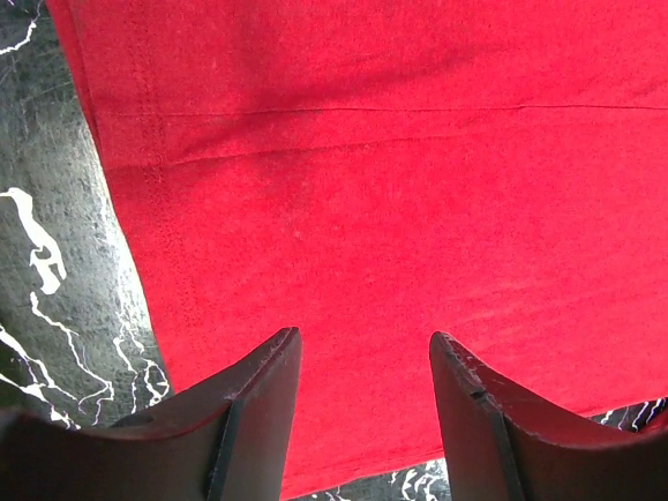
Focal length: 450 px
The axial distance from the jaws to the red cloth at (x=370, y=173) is 11 centimetres.
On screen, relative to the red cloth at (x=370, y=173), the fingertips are lower.
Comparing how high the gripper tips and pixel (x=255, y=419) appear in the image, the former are higher.
